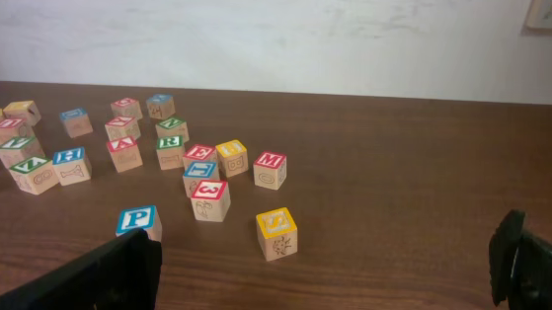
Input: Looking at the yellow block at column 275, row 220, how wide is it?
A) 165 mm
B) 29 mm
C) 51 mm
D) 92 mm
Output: B
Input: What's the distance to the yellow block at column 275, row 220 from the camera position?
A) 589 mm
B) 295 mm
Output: B
